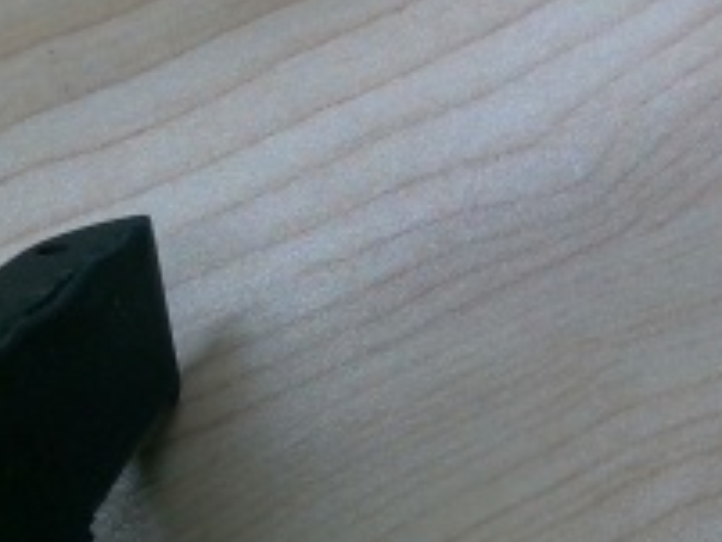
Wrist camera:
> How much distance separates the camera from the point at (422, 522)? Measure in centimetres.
about 9.2 centimetres
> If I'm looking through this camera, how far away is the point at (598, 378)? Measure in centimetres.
about 9.5 centimetres
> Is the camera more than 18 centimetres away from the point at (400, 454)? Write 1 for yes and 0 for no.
0
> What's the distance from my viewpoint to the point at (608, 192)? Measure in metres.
about 0.104 metres
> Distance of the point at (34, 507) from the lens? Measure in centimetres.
about 6.9 centimetres
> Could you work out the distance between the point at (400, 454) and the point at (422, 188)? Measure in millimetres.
about 36 millimetres
